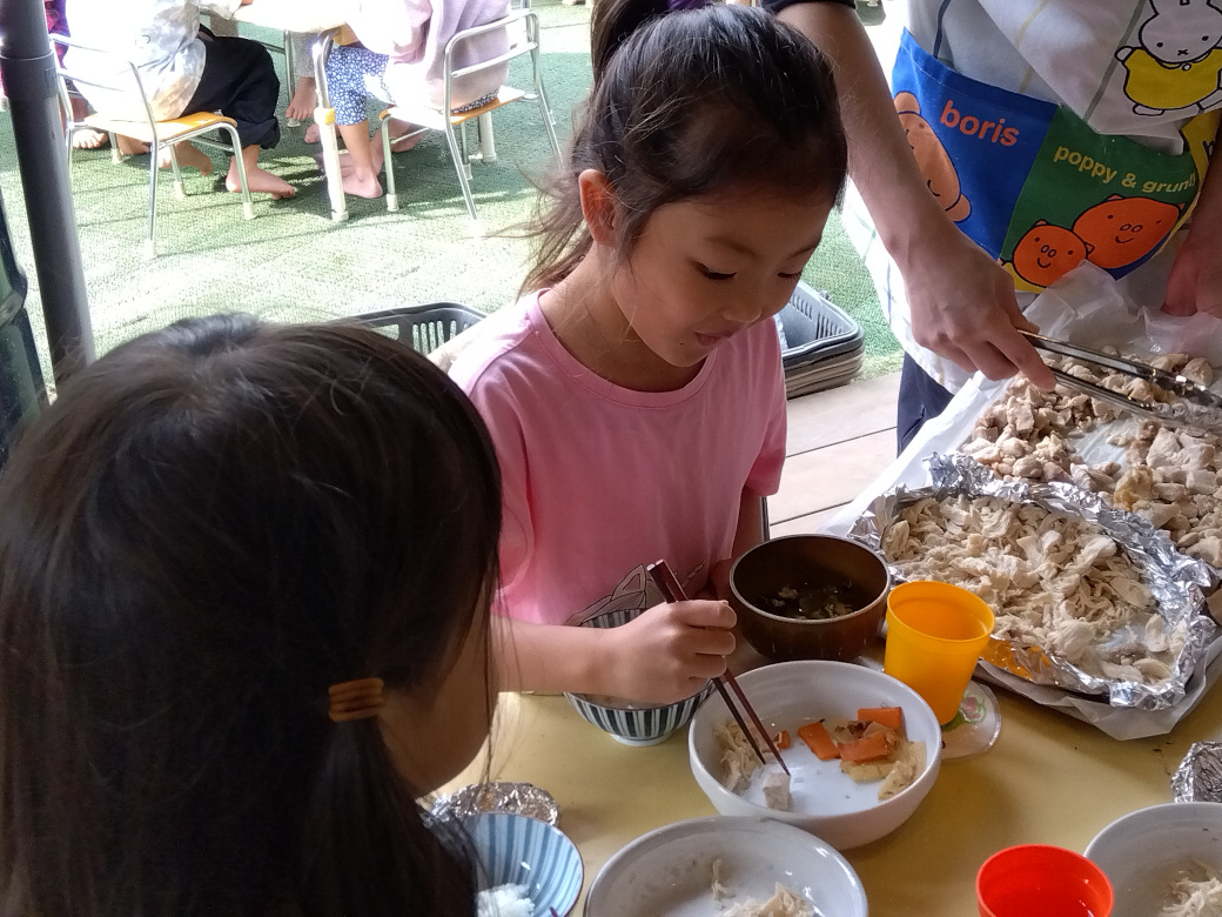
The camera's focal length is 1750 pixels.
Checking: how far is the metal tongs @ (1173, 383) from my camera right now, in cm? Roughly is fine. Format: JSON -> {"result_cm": 135}
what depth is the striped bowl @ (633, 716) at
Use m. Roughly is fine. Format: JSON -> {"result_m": 1.04}
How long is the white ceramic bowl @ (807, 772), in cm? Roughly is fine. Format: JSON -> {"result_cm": 15}
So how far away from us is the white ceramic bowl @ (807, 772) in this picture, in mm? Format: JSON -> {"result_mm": 1036}
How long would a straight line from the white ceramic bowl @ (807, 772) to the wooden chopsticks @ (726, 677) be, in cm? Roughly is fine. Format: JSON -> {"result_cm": 7}
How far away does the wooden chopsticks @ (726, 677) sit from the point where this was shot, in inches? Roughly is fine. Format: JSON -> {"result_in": 41}
